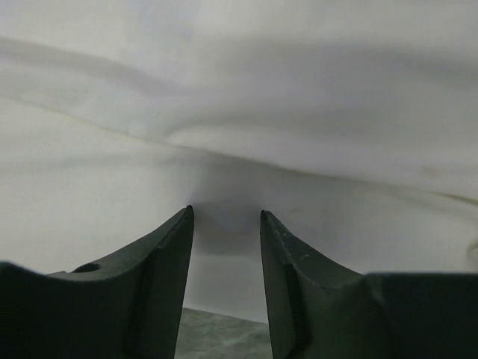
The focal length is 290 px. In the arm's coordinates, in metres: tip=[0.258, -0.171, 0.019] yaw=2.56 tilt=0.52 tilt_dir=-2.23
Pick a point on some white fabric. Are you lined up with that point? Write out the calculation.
White fabric: at (145, 108)
Spot straight below the gripper: (226, 208)
Gap right in the image ~ -0.038 m
Gap up in the image ~ 0.053 m
Image right, in the arm's axes = (cos(yaw), sin(yaw)) = (cos(2.56), sin(2.56)) = (-0.836, 0.549)
Image up, in the arm's axes = (-sin(yaw), cos(yaw)) = (-0.549, -0.836)
Move = gap right * image right + gap up * image up = -0.038 * (-0.836, 0.549) + 0.053 * (-0.549, -0.836) = (0.003, -0.065) m
Goal = tip + move = (0.258, -0.171) + (0.003, -0.065) = (0.261, -0.236) m
Distance to move = sqrt(0.003**2 + (-0.065)**2) = 0.065 m
Lined up (within 0.02 m)? 0.065 >= 0.02, so no
